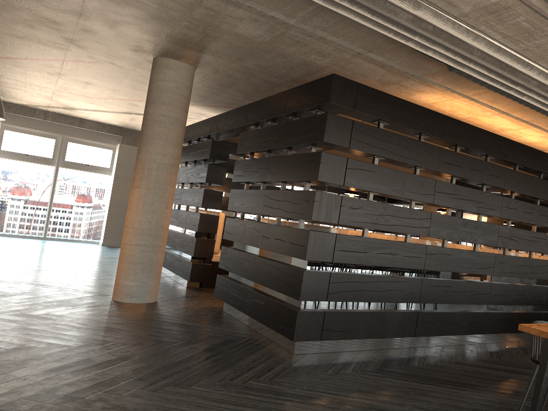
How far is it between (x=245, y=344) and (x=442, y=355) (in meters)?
2.10

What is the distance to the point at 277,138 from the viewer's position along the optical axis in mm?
5728

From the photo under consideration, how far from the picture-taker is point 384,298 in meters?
5.02

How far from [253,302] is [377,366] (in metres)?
1.74

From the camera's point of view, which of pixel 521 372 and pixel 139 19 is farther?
pixel 139 19

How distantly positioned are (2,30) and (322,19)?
14.8 ft

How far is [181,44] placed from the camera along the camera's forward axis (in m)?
6.04

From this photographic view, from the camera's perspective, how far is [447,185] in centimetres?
532

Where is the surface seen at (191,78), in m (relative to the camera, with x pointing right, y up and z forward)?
(-1.02, 1.68, 6.92)

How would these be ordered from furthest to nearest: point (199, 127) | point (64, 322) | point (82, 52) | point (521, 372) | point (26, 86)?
point (26, 86) → point (199, 127) → point (82, 52) → point (64, 322) → point (521, 372)

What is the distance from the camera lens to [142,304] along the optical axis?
6.58 m

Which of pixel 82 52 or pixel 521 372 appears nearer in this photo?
pixel 521 372

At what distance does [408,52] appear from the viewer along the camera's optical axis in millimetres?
4626

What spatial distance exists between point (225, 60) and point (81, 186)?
30.0ft

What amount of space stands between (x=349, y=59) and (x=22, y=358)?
3885mm

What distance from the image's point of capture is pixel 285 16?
4538 mm

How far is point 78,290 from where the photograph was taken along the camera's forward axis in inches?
285

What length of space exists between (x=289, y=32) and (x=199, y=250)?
414 cm

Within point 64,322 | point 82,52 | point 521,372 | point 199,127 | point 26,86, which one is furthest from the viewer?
point 26,86

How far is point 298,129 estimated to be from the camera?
5236 mm

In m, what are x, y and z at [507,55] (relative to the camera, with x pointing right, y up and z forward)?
(1.70, 1.15, 3.27)

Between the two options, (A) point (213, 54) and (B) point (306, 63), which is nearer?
(B) point (306, 63)

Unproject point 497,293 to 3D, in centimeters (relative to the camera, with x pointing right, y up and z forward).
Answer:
(287, -117, 574)
